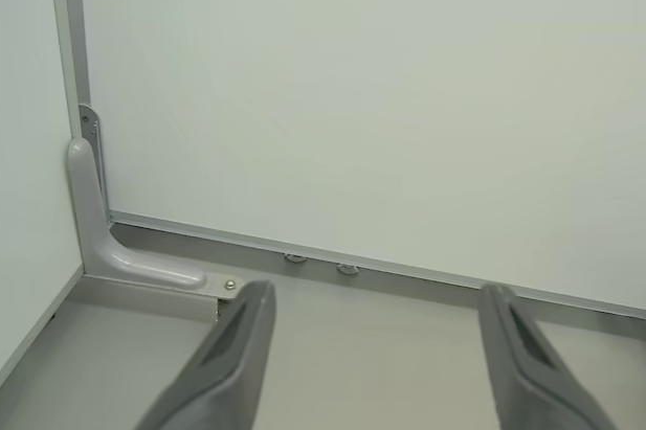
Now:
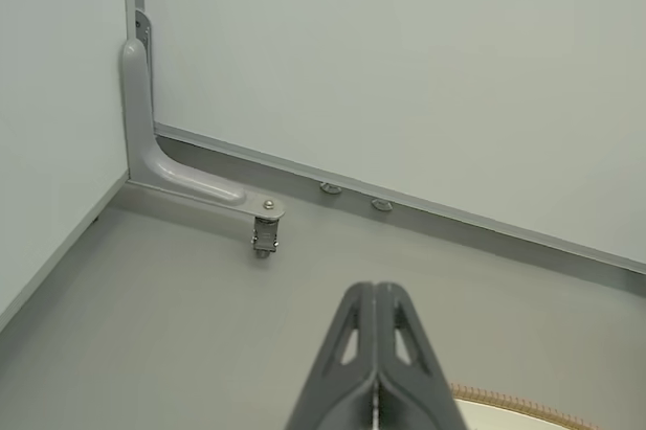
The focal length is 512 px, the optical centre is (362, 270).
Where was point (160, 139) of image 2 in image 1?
[116, 228]
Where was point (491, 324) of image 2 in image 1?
[466, 382]
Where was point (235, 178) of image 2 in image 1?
[197, 257]
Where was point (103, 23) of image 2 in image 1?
[44, 128]
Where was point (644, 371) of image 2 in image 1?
[625, 414]
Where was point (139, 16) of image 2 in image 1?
[85, 110]
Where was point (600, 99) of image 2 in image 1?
[546, 153]
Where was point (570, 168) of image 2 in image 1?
[526, 220]
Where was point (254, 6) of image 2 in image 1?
[200, 93]
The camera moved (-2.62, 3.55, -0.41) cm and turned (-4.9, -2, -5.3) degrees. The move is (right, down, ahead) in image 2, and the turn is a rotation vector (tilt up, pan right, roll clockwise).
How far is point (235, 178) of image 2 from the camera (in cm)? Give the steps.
Match in image 1: (197, 257)
Lens distortion: small
With the camera's turn undone = (197, 257) rotated by (4.9, 2, 5.3) degrees = (219, 199)
Shift in y = 199 − 178 = 21 px
Pixels from centre = 199 − 270 = -71 px
Depth = (focal length × move down − pixels from centre × move ahead) / shift = (512 × 3.55 − (-71) × (-0.41)) / 21 = (1817.6 − 29.11) / 21 = 1788.49 / 21 = 85.2 cm
